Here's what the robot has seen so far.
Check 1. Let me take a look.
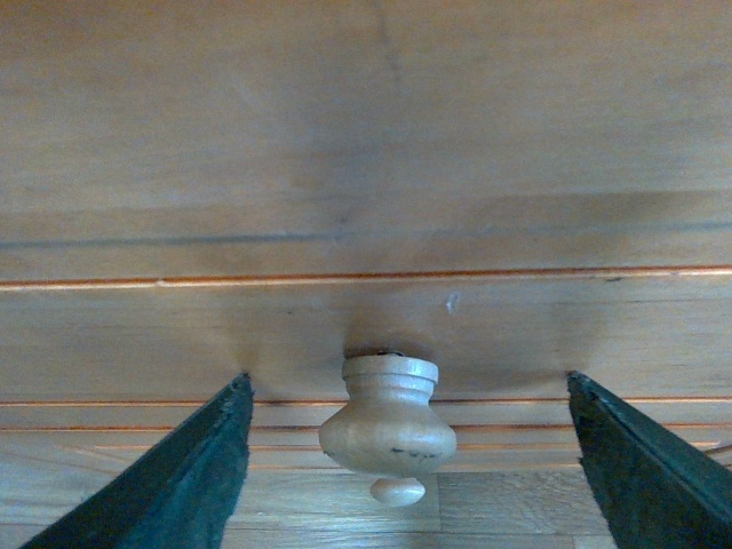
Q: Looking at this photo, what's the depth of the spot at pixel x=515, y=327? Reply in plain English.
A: In this image, the depth of the spot at pixel x=515, y=327 is roughly 0.079 m.
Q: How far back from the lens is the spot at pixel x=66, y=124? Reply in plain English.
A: Looking through the camera, the spot at pixel x=66, y=124 is about 0.041 m away.
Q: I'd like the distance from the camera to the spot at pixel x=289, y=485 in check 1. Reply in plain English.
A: The estimated depth of the spot at pixel x=289, y=485 in check 1 from the camera is 0.385 m.
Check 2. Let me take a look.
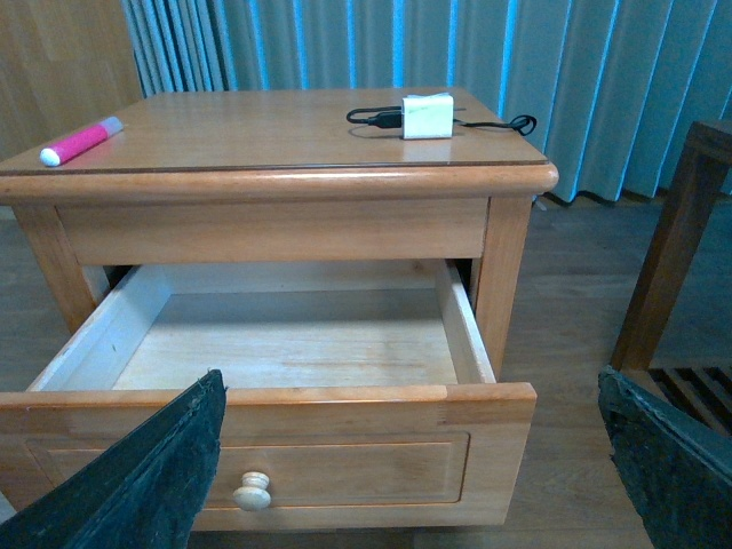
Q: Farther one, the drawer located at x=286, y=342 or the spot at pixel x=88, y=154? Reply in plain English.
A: Between the spot at pixel x=88, y=154 and the drawer located at x=286, y=342, the one that lies farther from the camera is the drawer located at x=286, y=342.
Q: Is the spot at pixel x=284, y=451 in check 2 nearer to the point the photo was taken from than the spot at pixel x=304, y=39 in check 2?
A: yes
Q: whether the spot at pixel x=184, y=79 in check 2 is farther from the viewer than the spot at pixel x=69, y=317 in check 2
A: yes
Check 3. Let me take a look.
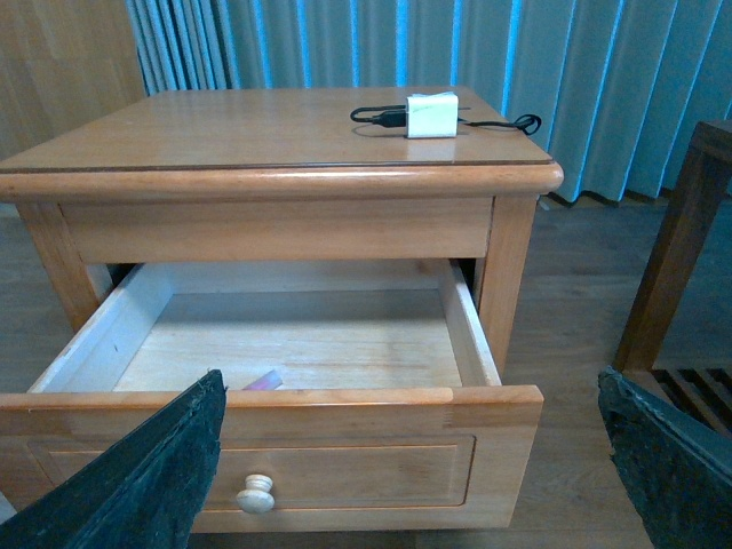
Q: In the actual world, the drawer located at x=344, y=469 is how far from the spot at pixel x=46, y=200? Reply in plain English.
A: The 3D distance between the drawer located at x=344, y=469 and the spot at pixel x=46, y=200 comes to 0.324 m.
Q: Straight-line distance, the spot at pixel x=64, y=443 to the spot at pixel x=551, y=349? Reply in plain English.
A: The 3D distance between the spot at pixel x=64, y=443 and the spot at pixel x=551, y=349 comes to 0.844 m.
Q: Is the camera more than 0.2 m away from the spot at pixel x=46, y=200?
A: yes
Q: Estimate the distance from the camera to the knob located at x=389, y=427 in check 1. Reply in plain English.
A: From where the picture was taken, the knob located at x=389, y=427 in check 1 is about 0.077 m away.
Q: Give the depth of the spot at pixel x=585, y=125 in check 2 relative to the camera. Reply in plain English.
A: The camera is separated from the spot at pixel x=585, y=125 in check 2 by 1.415 m.
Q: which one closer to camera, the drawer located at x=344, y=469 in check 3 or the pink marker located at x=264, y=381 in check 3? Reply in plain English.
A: The drawer located at x=344, y=469 in check 3 and the pink marker located at x=264, y=381 in check 3 differ in depth, and the closer of them is the drawer.
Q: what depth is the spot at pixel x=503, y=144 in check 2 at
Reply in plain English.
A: The range from the camera to the spot at pixel x=503, y=144 in check 2 is 0.422 m.
